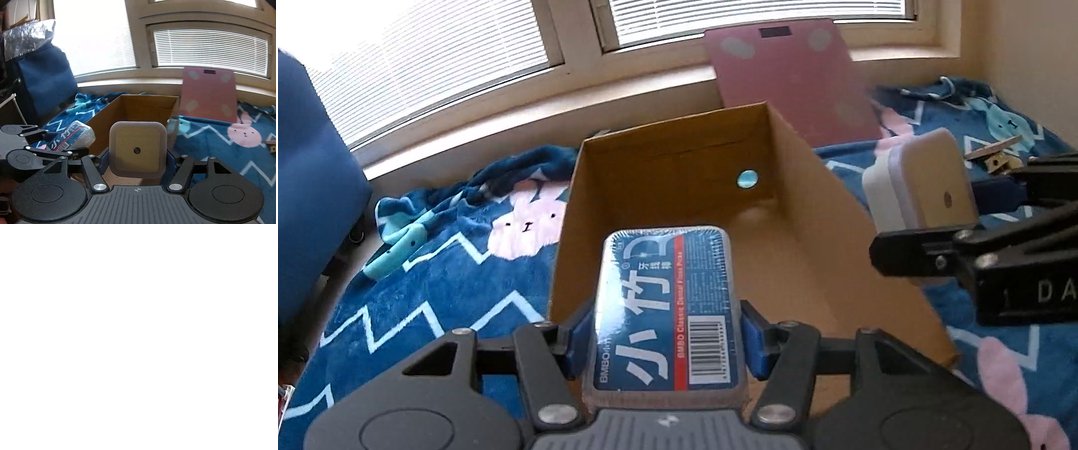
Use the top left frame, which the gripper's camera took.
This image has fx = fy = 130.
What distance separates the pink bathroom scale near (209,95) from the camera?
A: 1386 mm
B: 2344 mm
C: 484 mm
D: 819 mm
C

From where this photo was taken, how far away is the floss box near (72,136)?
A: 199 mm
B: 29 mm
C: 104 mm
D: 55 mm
A

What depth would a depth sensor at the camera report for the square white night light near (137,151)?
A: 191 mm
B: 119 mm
B

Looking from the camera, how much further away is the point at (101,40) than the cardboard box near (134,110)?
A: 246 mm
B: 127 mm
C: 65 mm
A

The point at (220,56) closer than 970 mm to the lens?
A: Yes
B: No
A

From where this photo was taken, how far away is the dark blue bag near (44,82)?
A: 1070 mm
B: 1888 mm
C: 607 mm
C

